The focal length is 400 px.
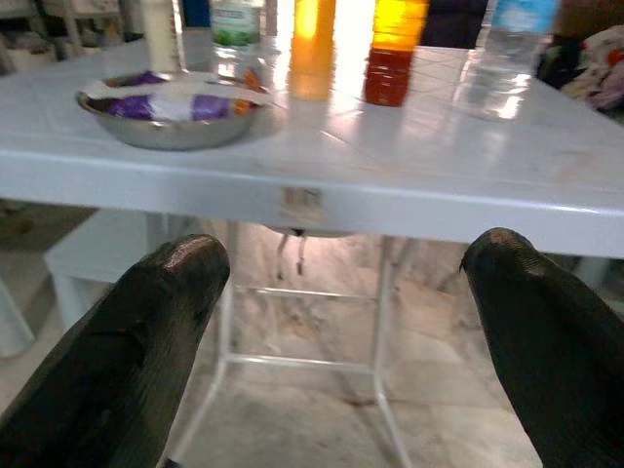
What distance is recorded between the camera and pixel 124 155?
0.29 metres

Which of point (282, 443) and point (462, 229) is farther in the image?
point (282, 443)

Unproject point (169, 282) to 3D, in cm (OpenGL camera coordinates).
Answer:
(-2.7, -0.9, -7.3)

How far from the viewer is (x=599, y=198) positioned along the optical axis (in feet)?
0.93

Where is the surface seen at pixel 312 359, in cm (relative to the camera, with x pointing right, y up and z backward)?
(-0.1, -32.3, -100.5)

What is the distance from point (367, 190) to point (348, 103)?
20.7 centimetres

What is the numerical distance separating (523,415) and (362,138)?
0.30 meters

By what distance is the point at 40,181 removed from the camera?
0.29 metres

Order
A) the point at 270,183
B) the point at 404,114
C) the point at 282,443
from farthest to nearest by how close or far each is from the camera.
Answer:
the point at 282,443 → the point at 404,114 → the point at 270,183

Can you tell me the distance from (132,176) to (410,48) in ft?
1.06

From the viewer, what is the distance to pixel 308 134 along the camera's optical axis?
1.161ft

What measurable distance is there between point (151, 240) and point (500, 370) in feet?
2.94

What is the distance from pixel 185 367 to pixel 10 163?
291mm

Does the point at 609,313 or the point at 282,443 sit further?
the point at 282,443

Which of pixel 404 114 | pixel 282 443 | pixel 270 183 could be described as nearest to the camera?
pixel 270 183

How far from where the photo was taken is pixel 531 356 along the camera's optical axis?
0.07m

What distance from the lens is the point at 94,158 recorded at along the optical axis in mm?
280

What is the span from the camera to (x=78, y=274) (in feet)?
2.88

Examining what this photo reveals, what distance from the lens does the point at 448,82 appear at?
0.58 m

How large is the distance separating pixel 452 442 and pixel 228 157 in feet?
2.84

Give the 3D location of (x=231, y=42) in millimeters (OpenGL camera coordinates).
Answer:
(-89, 208, -430)

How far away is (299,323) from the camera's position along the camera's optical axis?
1095 millimetres

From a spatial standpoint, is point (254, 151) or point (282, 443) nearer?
point (254, 151)
